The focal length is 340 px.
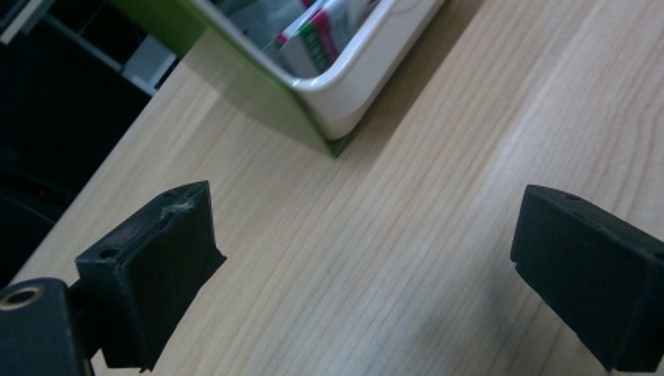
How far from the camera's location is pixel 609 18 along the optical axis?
14.1 centimetres

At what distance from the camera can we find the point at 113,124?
1691mm

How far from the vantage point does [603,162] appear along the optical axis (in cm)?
11.9

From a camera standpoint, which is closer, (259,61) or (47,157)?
(259,61)

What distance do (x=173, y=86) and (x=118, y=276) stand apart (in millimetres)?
398

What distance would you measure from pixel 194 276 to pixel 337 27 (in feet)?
0.343

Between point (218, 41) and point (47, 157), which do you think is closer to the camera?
point (218, 41)

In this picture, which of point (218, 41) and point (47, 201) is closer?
point (218, 41)

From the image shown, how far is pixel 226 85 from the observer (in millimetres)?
201

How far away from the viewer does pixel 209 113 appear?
1.025ft

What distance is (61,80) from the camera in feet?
4.908

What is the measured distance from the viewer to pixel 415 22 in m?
0.147

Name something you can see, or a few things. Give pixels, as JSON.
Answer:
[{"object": "green box", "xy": [259, 94]}]

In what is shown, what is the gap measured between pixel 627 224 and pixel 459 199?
73mm

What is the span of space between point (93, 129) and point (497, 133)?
1943 millimetres

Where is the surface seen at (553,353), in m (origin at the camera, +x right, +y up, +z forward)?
(0.068, -0.051, 0.103)

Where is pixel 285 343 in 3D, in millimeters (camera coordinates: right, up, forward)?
(-22, -73, 159)

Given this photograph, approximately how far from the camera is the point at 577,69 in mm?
139
